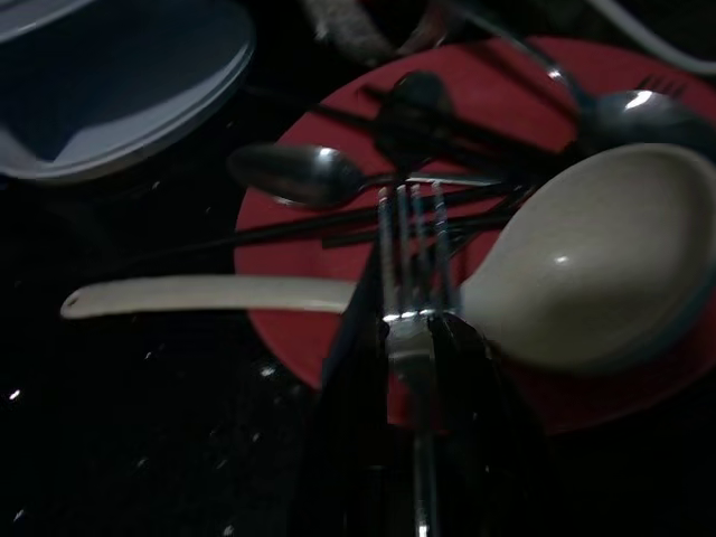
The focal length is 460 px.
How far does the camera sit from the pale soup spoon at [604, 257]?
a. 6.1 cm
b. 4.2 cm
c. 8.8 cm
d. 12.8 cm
d
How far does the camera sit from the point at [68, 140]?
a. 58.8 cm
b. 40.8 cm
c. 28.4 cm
c
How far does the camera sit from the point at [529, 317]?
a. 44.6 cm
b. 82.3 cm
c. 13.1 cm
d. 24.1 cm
c
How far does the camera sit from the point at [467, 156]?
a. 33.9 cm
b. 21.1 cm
b
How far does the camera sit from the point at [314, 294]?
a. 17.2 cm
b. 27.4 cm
a
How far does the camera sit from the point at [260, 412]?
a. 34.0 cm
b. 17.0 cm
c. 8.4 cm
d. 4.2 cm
b
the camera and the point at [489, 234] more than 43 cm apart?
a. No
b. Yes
a
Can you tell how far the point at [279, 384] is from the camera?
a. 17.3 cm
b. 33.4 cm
a
